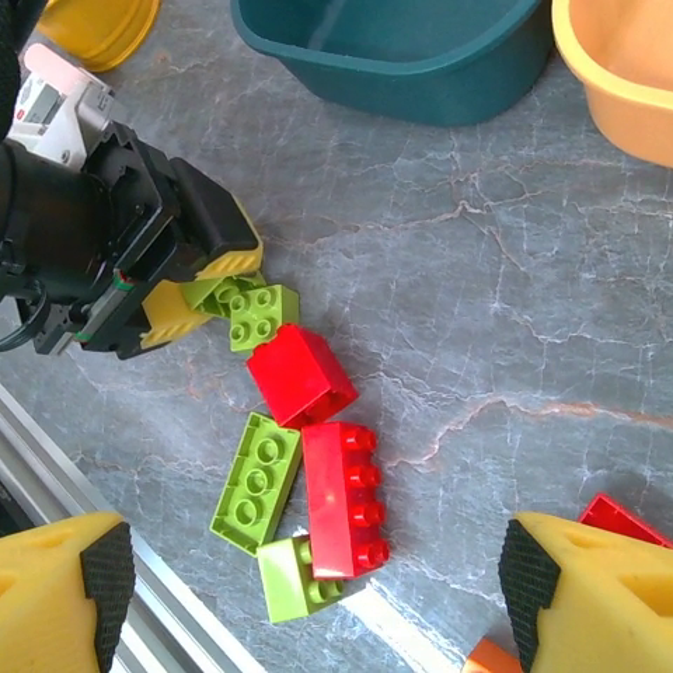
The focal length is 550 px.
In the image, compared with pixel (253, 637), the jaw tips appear higher.
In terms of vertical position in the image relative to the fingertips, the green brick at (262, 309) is further up.
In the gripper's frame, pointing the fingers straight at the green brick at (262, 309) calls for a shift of 2.7cm to the left and 4.1cm down.
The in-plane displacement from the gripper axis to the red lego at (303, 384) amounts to 0.5cm to the left and 5.7cm down.
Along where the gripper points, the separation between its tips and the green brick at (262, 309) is 19.1cm.
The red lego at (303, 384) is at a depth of 24.8cm.
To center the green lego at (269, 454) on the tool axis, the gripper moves 2.3cm to the left and 10.3cm down.
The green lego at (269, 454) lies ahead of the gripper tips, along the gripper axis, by 15.2cm.
